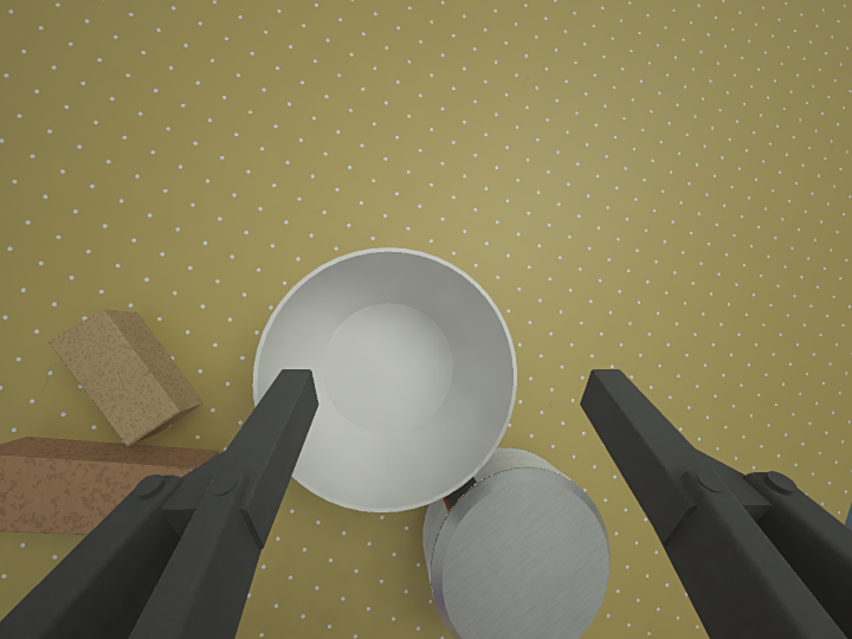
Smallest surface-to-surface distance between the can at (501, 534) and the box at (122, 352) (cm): 12.2 cm
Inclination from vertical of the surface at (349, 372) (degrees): 90 degrees
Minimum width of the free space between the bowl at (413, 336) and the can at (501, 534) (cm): 1.2 cm
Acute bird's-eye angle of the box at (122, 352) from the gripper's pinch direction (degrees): 55 degrees
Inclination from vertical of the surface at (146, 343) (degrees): 0 degrees
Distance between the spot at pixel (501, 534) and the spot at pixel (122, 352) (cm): 17.8 cm
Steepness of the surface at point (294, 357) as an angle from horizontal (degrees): 61 degrees
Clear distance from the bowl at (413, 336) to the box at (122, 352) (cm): 4.2 cm
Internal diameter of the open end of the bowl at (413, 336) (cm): 10.0 cm
